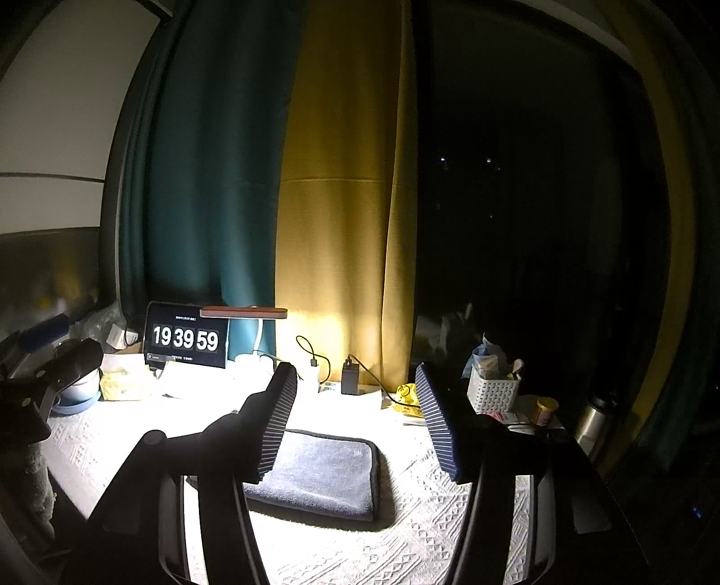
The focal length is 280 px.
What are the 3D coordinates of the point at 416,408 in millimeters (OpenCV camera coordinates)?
(120, 232, 524)

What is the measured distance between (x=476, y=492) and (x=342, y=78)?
0.670 meters

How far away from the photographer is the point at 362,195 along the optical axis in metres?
0.541

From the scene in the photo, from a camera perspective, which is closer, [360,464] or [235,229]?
[360,464]

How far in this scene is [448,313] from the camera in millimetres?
624

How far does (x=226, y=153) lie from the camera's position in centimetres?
55.1

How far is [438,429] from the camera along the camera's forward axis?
0.277 feet

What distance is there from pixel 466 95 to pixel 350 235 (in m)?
0.471

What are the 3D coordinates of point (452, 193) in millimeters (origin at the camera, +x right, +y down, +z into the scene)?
(217, -228, 573)

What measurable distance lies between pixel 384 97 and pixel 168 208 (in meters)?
0.628

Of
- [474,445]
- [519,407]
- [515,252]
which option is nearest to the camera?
[474,445]

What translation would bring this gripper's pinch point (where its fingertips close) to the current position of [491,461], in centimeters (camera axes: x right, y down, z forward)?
(3.7, 1.0, -6.8)

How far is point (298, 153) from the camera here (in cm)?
53.8

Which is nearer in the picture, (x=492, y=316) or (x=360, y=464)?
(x=360, y=464)

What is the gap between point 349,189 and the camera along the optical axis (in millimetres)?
540

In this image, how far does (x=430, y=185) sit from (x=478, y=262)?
8.15 inches

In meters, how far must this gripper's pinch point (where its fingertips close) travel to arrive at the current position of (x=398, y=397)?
0.475

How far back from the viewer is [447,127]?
1.765ft

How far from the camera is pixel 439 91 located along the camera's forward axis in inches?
20.41

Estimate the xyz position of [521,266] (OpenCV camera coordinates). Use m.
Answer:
(0.398, -0.068, 0.587)

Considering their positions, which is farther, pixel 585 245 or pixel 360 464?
pixel 585 245

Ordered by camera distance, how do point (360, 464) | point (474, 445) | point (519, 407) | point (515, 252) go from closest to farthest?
point (474, 445) < point (360, 464) < point (519, 407) < point (515, 252)

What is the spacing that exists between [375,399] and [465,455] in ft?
1.871

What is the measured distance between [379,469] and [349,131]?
0.644m

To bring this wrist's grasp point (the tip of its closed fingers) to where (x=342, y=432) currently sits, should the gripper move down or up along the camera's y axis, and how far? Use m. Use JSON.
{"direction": "down", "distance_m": 0.239}

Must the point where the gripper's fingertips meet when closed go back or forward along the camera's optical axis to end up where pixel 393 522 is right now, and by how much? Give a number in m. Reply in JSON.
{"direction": "forward", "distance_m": 0.164}

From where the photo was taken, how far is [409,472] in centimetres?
40.0
